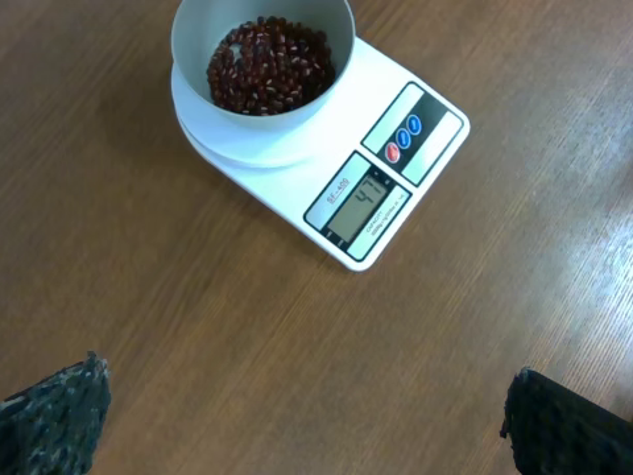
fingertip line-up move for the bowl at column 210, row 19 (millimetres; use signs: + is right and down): (-75, -79)
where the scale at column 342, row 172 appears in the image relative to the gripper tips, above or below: above
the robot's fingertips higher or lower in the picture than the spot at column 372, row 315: lower
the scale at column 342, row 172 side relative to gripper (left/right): right
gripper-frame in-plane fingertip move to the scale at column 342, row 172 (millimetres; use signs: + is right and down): (21, 26)
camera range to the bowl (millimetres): 307
